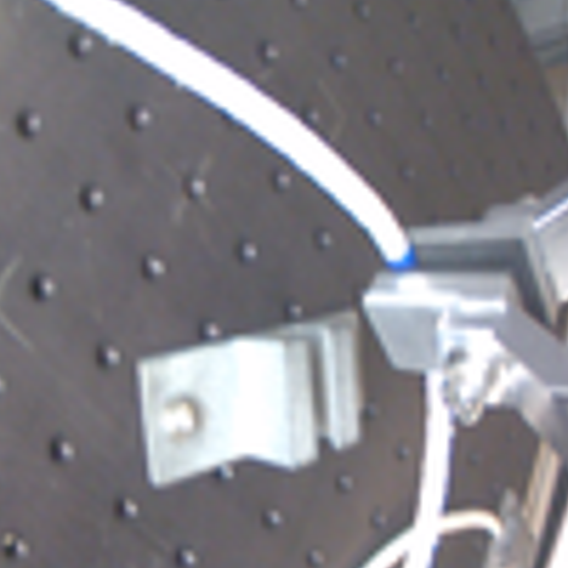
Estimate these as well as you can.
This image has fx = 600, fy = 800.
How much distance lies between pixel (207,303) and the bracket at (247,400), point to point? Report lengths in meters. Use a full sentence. The segment joining pixel (207,303) and the bracket at (247,400) has a length of 0.027 m.
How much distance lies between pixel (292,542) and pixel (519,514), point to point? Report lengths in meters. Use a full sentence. The segment joining pixel (292,542) and pixel (519,514) has a length of 0.156 m.
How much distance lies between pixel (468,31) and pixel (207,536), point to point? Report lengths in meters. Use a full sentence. The segment joining pixel (468,31) and pixel (207,536) has a length of 0.226 m.
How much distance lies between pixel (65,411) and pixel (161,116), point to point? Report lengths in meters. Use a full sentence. The segment joining pixel (65,411) and pixel (161,116) has a length of 0.074 m.
